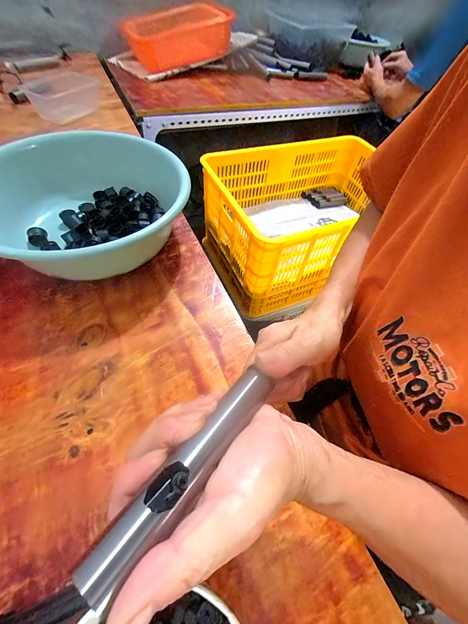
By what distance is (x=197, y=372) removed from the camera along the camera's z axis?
31.3 cm

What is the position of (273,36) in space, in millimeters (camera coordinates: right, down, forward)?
(155, -1071, 977)

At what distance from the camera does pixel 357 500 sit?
149 mm

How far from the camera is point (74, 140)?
1.368 feet

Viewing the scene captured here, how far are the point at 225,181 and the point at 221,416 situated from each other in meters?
0.814

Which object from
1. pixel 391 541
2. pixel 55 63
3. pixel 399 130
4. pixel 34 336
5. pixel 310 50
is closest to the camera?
pixel 391 541

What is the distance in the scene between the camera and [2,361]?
0.300 meters

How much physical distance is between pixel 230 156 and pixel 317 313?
0.709m

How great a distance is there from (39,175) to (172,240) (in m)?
0.242

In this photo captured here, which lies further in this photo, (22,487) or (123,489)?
(22,487)

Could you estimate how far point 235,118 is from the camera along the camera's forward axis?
0.826 metres

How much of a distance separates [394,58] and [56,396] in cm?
150.6

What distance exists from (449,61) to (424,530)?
1.222 meters

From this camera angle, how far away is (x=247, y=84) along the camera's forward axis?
90.7 centimetres

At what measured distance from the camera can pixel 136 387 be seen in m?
0.296

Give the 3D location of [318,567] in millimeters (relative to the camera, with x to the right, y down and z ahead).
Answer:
(75, 227, 223)

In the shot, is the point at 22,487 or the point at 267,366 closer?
the point at 267,366

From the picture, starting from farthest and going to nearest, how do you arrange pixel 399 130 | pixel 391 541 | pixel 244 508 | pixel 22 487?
pixel 399 130 > pixel 22 487 > pixel 391 541 > pixel 244 508

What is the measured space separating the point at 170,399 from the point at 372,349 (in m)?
0.219

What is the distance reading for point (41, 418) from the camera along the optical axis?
26.9 centimetres

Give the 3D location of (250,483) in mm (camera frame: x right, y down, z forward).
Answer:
(8, 85, 125)

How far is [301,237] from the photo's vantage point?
0.575 meters

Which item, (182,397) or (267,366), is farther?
(182,397)
